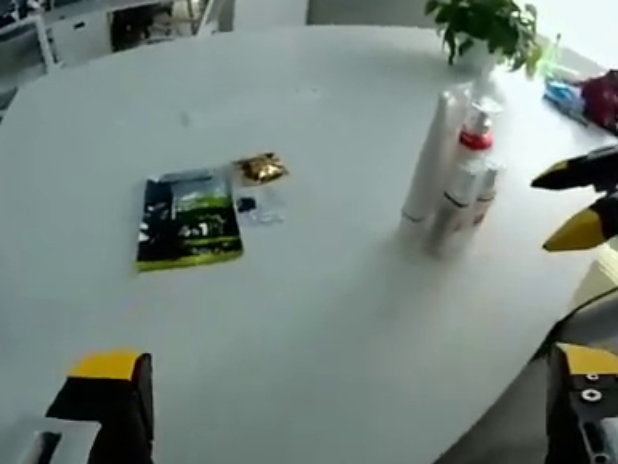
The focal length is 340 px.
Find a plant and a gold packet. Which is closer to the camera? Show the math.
Plant: at (491, 18), depth ≈ 83.3 cm
Gold packet: at (264, 167), depth ≈ 45.4 cm
Comparison: 45.4 < 83.3
Answer: gold packet
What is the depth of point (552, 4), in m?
1.776
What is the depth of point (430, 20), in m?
2.563
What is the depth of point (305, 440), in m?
0.209
